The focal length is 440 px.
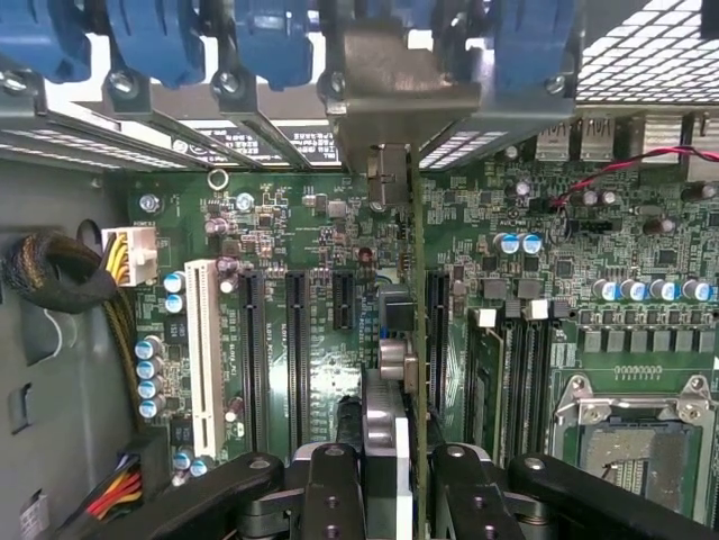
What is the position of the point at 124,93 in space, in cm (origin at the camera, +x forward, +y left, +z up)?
(8.3, 4.4, 3.4)

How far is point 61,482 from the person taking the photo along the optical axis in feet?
0.530

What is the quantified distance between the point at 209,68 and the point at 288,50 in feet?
0.057

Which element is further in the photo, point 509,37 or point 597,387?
point 597,387

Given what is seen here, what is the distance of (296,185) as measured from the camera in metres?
0.191

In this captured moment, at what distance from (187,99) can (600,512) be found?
11.1 centimetres

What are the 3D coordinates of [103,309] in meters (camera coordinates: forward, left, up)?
(0.188, 0.109, -0.015)

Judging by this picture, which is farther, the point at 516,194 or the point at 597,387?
the point at 597,387

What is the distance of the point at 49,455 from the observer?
15.6 centimetres

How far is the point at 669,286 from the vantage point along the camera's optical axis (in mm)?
189

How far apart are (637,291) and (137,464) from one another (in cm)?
22.5

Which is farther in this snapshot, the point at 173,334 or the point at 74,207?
the point at 173,334

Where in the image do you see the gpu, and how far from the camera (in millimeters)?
(388,432), 113 millimeters

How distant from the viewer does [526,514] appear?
92mm

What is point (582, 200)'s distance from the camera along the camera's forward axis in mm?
182

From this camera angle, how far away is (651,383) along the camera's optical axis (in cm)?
20.3

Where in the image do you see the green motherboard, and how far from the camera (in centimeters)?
(303,372), 20.1 centimeters

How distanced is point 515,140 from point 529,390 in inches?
5.25

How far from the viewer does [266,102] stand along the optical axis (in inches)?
3.39
